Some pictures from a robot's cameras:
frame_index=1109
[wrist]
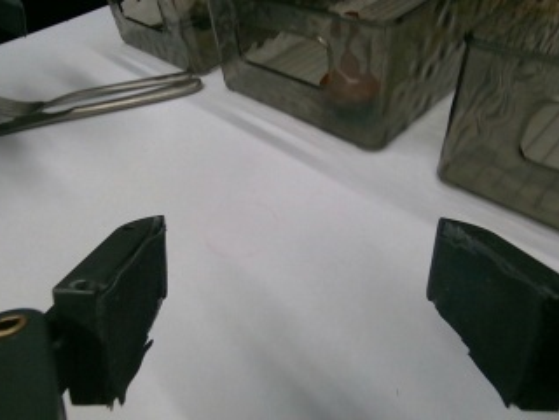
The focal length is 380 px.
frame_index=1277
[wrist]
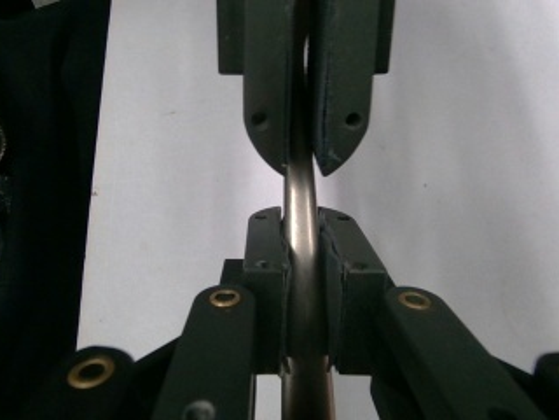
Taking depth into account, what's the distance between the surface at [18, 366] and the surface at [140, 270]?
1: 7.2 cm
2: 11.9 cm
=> 2
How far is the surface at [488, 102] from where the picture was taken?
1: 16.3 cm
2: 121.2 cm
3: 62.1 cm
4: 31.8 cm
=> 1
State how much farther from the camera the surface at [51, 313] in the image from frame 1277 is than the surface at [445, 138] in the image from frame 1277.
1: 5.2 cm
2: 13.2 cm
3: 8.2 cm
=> 1
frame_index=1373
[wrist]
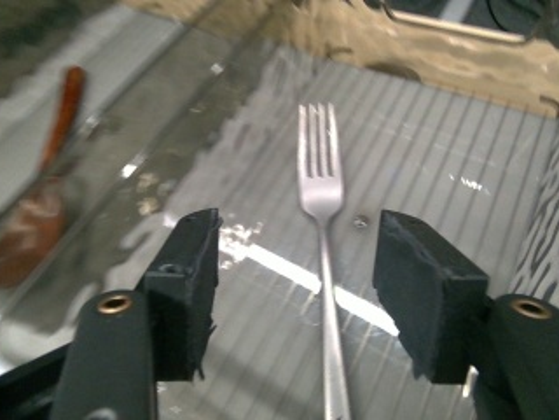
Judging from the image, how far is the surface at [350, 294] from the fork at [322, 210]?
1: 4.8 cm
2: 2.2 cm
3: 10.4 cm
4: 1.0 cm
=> 1
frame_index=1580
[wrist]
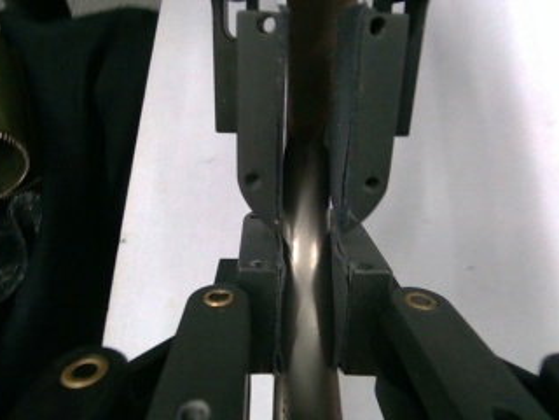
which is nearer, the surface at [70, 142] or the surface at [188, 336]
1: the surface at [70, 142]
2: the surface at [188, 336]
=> 2
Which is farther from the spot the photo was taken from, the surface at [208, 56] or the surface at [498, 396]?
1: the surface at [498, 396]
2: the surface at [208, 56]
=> 2
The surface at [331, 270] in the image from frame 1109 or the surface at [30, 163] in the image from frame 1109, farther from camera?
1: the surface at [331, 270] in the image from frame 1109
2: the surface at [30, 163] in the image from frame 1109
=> 2
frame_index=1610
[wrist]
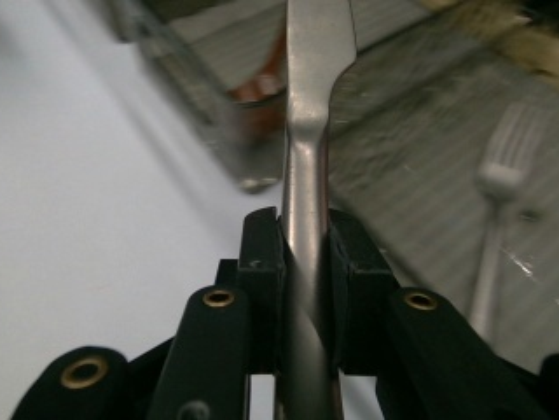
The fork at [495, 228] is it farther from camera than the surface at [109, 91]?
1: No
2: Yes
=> 1
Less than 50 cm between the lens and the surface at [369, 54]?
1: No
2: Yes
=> 2
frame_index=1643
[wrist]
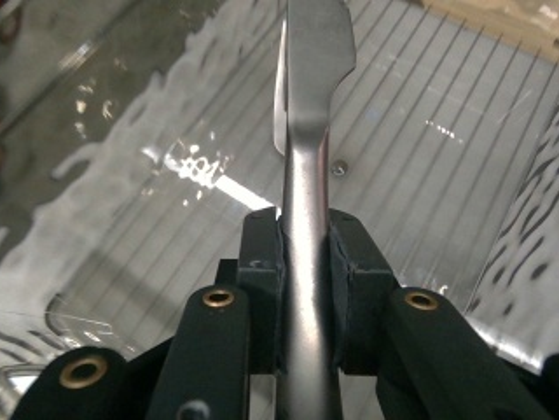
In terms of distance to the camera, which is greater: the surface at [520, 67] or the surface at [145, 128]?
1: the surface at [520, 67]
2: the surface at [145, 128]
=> 1
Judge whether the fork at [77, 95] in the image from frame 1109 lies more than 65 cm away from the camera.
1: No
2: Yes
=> 1
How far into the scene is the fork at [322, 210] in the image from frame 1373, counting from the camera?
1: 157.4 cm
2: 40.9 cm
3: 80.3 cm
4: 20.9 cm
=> 4
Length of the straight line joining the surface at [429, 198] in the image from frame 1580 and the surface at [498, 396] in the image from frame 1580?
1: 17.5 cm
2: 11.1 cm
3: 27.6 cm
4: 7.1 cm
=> 2
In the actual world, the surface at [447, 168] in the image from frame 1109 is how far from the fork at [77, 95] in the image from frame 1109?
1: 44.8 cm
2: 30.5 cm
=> 2
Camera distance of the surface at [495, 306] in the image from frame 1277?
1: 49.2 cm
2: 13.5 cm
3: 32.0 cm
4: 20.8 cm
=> 2
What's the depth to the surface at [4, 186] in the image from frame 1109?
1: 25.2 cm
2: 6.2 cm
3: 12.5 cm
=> 1
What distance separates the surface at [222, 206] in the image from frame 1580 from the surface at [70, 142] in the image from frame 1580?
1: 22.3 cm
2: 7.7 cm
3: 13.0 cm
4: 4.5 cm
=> 3
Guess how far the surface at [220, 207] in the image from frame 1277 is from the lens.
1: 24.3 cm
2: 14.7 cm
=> 2
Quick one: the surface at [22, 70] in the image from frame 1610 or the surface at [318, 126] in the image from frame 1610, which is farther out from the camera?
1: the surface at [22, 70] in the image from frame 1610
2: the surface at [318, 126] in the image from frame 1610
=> 1
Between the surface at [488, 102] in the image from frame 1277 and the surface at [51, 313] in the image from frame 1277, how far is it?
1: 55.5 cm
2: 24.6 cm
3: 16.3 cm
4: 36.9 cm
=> 2
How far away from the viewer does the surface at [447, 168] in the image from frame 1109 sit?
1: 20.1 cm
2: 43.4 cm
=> 1
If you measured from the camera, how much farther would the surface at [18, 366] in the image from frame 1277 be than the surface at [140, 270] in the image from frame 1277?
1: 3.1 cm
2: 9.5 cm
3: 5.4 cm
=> 3
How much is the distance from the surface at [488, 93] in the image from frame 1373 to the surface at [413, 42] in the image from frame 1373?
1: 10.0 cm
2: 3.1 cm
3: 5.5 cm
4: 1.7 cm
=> 3
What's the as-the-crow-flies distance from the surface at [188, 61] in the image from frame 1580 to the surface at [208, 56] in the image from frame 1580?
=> 1.0 cm
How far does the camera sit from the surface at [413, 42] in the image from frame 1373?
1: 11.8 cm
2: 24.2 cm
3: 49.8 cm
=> 2
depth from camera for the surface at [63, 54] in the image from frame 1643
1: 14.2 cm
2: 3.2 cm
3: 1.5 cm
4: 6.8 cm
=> 1
